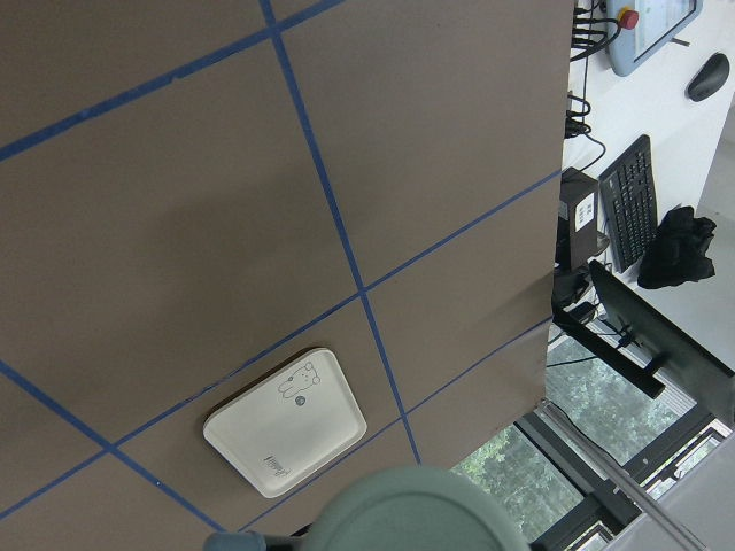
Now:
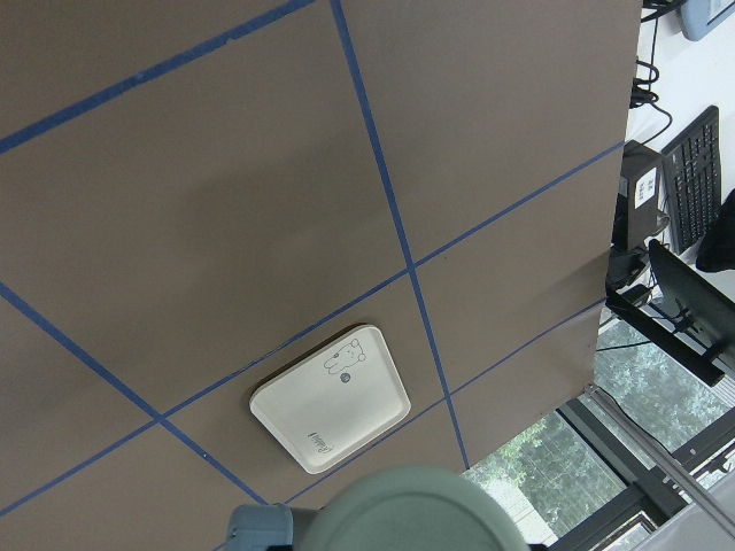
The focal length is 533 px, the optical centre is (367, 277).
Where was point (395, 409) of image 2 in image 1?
[351, 430]
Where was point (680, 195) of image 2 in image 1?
[619, 218]
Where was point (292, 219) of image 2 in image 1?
[242, 248]
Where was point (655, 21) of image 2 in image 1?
[584, 59]
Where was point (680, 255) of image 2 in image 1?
[621, 274]
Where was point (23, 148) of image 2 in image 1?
out of view
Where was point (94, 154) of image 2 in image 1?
[41, 188]
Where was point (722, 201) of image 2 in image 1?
[659, 222]
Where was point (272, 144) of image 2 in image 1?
[221, 176]
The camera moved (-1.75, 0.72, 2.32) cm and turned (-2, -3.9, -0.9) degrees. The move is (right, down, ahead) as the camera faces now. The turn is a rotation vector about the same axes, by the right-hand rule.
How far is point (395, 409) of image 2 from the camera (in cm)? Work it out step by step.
Match in image 1: (351, 430)
Lens distortion: small
With the camera's turn undone = (351, 430) rotated by (2, 3.9, 0.9) degrees = (385, 410)
Disparity in x = 385 - 395 = -10 px
Pixels from centre = 385 - 367 = 18 px
Depth = (focal length × move right - pixels from centre × move ahead) / disparity = (533 × (-1.75) - 18 × 2.32) / (-10) = (-932.75 - 41.76) / (-10) = -974.51 / (-10) = 97.5 cm
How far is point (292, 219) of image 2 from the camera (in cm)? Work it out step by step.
Match in image 1: (242, 248)
Lens distortion: small
With the camera's turn undone = (242, 248) rotated by (2, 3.9, 0.9) degrees = (280, 228)
Disparity in x = 280 - 292 = -12 px
Pixels from centre = 280 - 367 = -87 px
Depth = (focal length × move right - pixels from centre × move ahead) / disparity = (533 × (-1.75) - (-87) × 2.32) / (-12) = (-932.75 - (-201.84)) / (-12) = -730.91 / (-12) = 60.9 cm
